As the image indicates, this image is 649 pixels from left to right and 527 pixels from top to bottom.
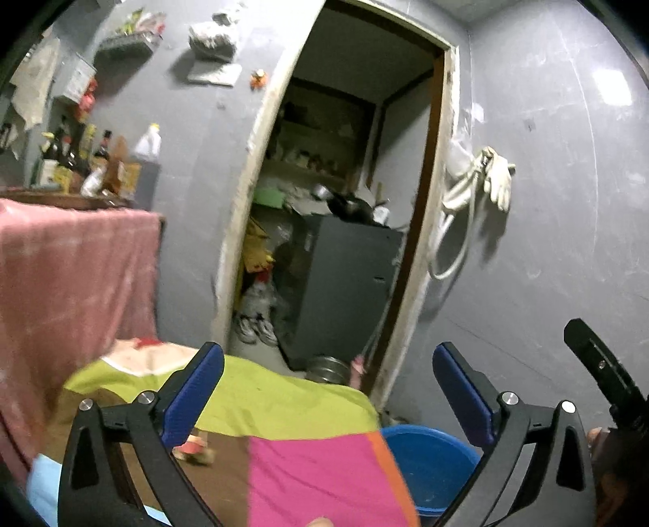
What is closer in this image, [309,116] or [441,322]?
[441,322]

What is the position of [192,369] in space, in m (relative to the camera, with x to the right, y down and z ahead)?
(-0.053, 0.039, 0.084)

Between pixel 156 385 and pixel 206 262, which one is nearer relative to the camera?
pixel 156 385

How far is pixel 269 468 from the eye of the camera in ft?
0.727

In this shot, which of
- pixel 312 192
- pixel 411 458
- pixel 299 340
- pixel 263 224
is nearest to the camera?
pixel 411 458

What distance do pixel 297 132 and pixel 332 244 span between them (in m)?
1.278

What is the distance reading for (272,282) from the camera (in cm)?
174.3

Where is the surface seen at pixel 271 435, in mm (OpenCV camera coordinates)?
(-74, 221, 280)

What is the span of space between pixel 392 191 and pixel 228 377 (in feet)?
4.964

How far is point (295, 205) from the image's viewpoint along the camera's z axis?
1.864m

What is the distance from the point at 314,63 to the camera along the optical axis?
4.702 feet

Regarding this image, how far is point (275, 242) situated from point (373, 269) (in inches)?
33.53

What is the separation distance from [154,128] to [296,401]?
2.436 feet

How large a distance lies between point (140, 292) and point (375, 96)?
2280 mm

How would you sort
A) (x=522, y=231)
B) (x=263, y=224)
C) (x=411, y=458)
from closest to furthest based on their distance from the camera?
(x=411, y=458), (x=522, y=231), (x=263, y=224)

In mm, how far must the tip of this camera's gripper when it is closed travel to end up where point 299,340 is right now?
1170

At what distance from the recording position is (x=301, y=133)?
1870 mm

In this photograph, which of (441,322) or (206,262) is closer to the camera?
(206,262)

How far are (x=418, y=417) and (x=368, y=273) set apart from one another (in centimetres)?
76.8

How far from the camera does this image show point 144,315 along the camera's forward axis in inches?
20.51

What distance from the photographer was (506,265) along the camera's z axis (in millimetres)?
676

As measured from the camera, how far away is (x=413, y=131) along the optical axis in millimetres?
1377

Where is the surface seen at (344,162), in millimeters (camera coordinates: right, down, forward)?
(167, -959, 2014)

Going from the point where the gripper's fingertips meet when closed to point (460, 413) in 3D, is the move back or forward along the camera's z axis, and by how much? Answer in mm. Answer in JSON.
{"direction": "back", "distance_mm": 55}

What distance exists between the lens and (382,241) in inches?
50.52

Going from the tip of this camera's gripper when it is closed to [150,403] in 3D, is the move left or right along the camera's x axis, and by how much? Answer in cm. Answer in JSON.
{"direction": "left", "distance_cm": 5.9}

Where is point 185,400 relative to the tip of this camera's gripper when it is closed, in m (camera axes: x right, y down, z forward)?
(-0.050, 0.011, -0.060)
